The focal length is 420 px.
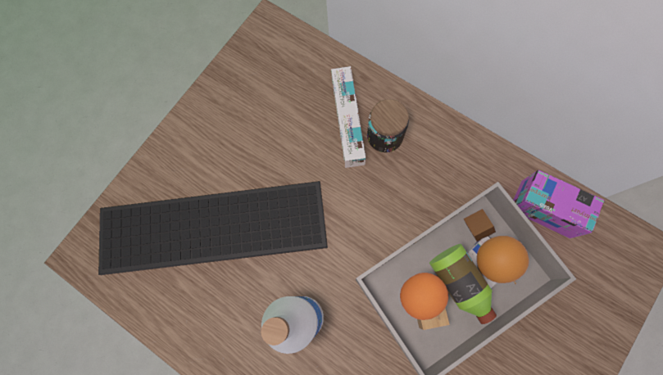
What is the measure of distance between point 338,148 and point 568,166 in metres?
0.771

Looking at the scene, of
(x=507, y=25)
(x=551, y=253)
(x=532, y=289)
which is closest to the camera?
(x=551, y=253)

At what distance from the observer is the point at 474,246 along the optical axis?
0.751m

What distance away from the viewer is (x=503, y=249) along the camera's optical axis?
2.202ft

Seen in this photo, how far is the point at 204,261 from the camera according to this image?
781 mm

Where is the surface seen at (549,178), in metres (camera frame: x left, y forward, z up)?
(-0.380, 0.731, 0.015)

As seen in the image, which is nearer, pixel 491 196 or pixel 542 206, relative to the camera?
pixel 542 206

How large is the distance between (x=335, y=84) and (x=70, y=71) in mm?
1649

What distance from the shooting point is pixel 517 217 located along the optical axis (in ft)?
2.404

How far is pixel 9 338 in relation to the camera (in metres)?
1.621

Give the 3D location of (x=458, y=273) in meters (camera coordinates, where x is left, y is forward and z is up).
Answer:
(-0.205, 0.676, -0.140)

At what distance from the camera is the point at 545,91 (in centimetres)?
100.8

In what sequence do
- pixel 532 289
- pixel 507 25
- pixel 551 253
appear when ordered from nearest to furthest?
pixel 551 253, pixel 532 289, pixel 507 25

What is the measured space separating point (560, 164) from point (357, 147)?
2.509 feet

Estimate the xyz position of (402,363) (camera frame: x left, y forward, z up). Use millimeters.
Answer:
(-125, 735, -309)

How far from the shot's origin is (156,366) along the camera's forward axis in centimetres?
157.4

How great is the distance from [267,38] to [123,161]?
117.4cm

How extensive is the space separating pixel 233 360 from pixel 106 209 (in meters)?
0.382

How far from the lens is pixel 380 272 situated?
0.773 m

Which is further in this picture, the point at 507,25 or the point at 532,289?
the point at 507,25

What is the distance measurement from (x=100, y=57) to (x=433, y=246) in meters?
1.834

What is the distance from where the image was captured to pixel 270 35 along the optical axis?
0.912 metres

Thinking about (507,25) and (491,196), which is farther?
(507,25)
